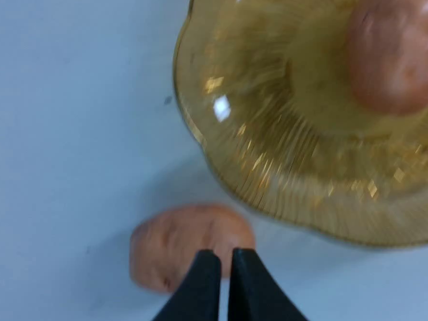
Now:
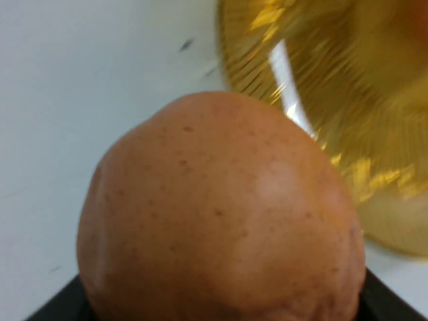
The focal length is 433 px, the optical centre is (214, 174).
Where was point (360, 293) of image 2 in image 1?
on the gripper
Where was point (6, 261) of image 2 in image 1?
[33, 270]
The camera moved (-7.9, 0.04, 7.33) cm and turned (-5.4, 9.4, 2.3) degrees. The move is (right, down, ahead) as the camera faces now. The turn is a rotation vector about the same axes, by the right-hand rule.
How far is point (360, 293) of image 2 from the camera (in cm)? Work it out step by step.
Same point in image 1: it moves with the camera, so can't triangulate
Depth by eye ≈ 9.0 cm
